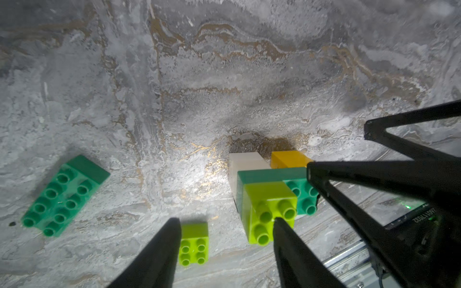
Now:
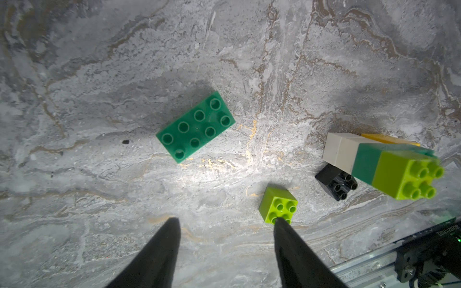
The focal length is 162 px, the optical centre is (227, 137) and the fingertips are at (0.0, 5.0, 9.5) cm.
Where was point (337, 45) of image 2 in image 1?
[201, 68]
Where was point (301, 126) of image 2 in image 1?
[194, 159]
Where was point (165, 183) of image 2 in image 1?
[70, 248]
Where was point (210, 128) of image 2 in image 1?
[69, 201]
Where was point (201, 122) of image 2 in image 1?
[57, 199]
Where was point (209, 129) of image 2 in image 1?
[68, 202]
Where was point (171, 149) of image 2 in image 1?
[40, 228]
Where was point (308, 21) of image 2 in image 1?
[155, 55]
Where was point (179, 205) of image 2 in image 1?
[94, 263]
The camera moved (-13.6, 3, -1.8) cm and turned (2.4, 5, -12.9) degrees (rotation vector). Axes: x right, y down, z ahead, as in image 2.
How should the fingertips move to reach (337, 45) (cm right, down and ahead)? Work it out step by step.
Same point in image 1: (201, 68)
Lens distortion: small
With the camera's turn undone = (201, 68) rotated by (-2.4, -5, 12.9) degrees = (202, 69)
Disparity in x = 202 − 337 = -135 px
Pixels from centre = 202 − 227 = -25 px
Depth = (focal length × move right − pixels from centre × move ahead) ÷ disparity = (162 × (-13.6) − (-25) × (-1.8)) ÷ (-135) = (-2203.2 − 45) ÷ (-135) = -2248.2 ÷ (-135) = 16.7 cm
Right of the camera ≈ 11.4 cm
Down from the camera ≈ -8.9 cm
From the fingertips = (right, down, depth) − fingertips = (11.4, -8.9, 16.7) − (0.0, 5.0, 9.5) = (11.4, -13.9, 7.2) cm
Between the fingers? no
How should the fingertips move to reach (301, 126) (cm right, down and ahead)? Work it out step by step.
Same point in image 1: (194, 159)
Lens distortion: small
With the camera's turn undone = (194, 159) rotated by (-2.4, -5, 12.9) degrees = (174, 157)
Disparity in x = 174 − 301 = -127 px
Pixels from centre = 174 − 227 = -53 px
Depth = (focal length × move right − pixels from centre × move ahead) ÷ disparity = (162 × (-13.6) − (-53) × (-1.8)) ÷ (-127) = (-2203.2 − 95.4) ÷ (-127) = -2298.6 ÷ (-127) = 18.1 cm
Right of the camera = (x − centre x) × depth ÷ focal length = (301 − 227) × 18.1 ÷ 162 = 8.3 cm
Down from the camera = (y − centre y) × depth ÷ focal length = (126 − 137) × 18.1 ÷ 162 = -1.2 cm
From the fingertips = (right, down, depth) − fingertips = (8.3, -1.2, 18.1) − (0.0, 5.0, 9.5) = (8.3, -6.2, 8.6) cm
Between the fingers? no
